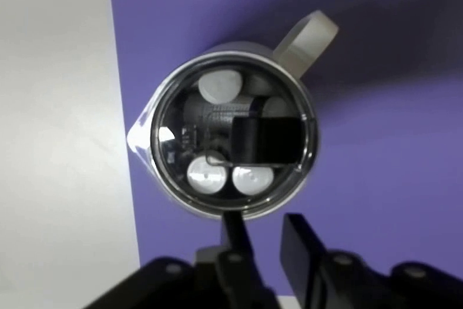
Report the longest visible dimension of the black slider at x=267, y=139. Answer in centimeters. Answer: 3.6 cm
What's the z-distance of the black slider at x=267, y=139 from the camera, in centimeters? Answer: 21.3 cm
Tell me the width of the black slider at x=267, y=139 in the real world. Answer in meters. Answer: 0.022 m
